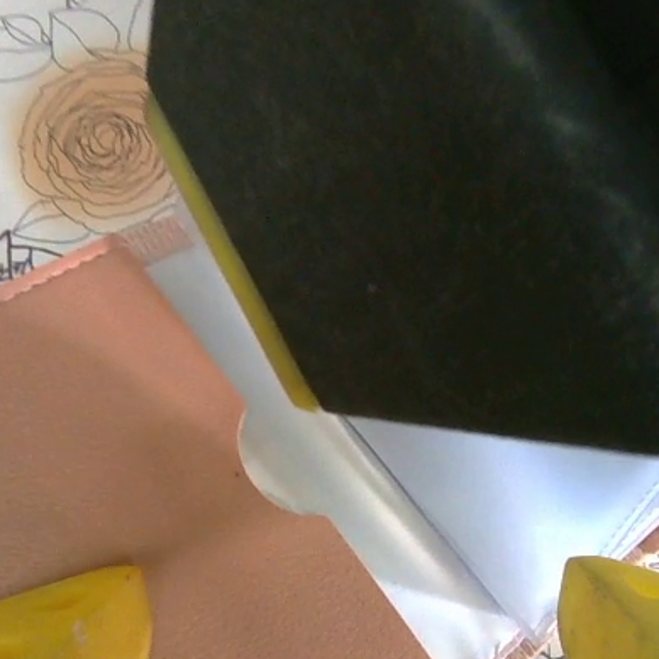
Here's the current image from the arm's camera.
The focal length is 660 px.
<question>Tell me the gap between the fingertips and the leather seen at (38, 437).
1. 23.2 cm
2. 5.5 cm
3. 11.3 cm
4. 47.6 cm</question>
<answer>2.</answer>
